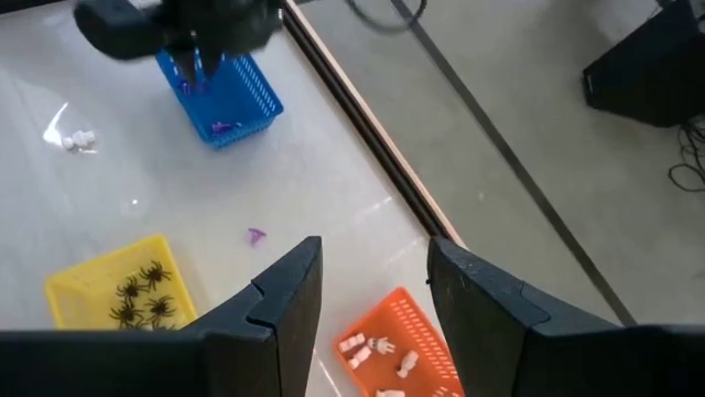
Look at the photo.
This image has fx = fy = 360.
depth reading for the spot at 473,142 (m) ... 1.72
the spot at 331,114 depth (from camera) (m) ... 0.56
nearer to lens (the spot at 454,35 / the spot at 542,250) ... spot at 542,250
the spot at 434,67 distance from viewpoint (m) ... 1.82
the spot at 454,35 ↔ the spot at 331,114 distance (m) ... 1.68
